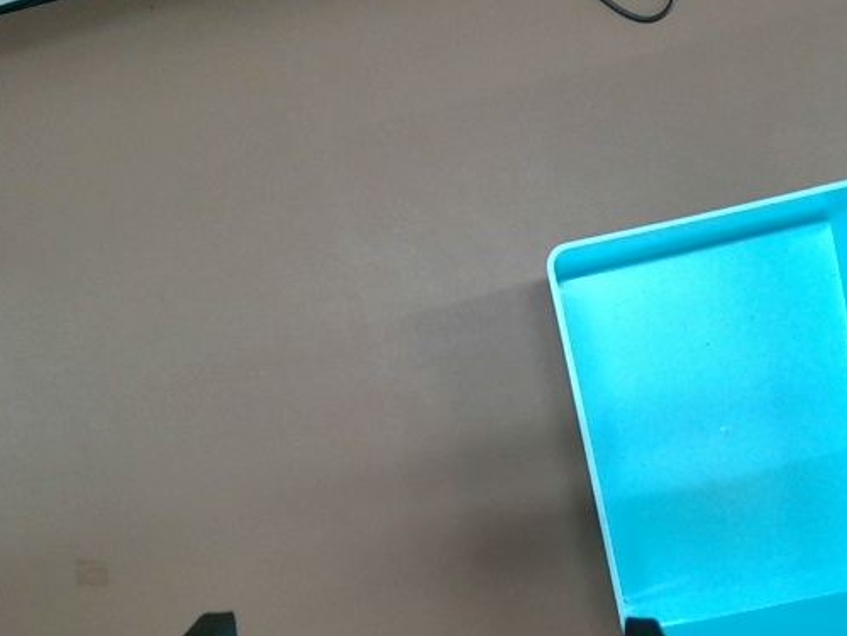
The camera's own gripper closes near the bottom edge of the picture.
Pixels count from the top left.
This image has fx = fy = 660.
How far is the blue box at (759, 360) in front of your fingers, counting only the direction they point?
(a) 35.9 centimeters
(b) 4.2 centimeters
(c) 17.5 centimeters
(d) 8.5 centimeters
a
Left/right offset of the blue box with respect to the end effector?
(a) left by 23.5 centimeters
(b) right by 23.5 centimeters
b
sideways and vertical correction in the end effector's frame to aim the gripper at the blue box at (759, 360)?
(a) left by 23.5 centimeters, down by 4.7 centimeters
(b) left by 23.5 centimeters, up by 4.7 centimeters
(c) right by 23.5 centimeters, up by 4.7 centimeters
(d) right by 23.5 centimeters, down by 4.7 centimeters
c
